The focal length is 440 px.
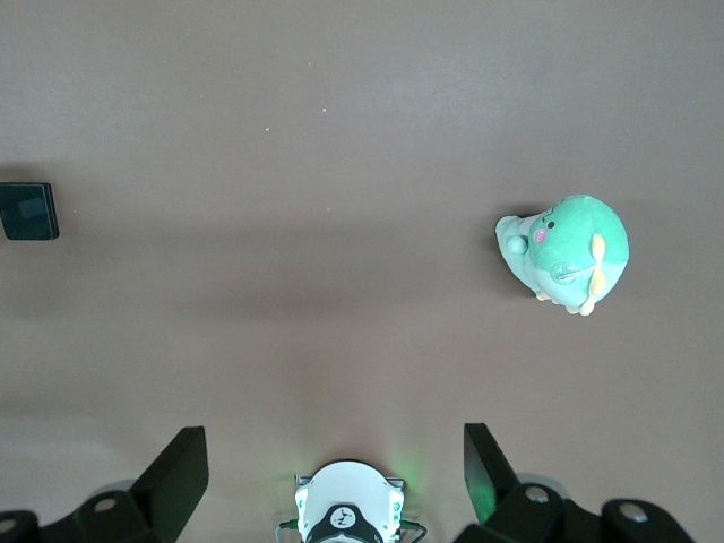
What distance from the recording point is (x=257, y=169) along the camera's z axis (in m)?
0.618

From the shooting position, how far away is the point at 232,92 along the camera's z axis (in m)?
0.591

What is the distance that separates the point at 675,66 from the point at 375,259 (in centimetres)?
46.8

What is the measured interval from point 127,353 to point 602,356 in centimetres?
75.7

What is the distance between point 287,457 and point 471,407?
0.324 m

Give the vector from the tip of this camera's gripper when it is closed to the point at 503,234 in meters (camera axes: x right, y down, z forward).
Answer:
(0.196, -0.111, 0.417)

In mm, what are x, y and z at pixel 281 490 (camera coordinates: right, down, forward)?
(-148, 385, 772)

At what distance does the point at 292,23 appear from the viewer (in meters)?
0.565

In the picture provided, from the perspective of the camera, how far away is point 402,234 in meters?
0.636

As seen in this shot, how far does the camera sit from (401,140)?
60.1 cm

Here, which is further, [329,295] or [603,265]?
[329,295]

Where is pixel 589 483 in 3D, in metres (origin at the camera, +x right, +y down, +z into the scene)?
(0.386, 0.361, 0.743)

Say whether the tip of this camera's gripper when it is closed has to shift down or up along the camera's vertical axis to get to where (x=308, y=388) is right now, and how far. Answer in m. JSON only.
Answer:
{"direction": "down", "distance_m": 0.128}

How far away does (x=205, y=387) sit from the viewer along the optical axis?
2.360 feet

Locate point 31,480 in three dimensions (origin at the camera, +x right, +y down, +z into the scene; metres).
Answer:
(-0.603, 0.374, 0.785)

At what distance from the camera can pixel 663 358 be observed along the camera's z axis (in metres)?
0.675

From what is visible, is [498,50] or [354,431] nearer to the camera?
[498,50]

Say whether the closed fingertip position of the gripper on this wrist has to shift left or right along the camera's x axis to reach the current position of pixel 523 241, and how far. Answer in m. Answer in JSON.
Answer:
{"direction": "right", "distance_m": 0.205}

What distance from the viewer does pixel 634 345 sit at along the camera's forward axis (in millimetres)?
671

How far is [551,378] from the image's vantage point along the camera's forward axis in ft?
2.269

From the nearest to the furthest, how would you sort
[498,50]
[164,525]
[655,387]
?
[164,525] → [498,50] → [655,387]

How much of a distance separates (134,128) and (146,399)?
1.429 feet

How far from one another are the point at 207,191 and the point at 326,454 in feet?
1.547

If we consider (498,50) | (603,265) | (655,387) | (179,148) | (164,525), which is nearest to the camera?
(164,525)

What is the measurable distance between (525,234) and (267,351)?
0.423 metres

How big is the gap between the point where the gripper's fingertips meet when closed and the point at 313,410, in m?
0.589

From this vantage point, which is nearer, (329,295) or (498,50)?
(498,50)
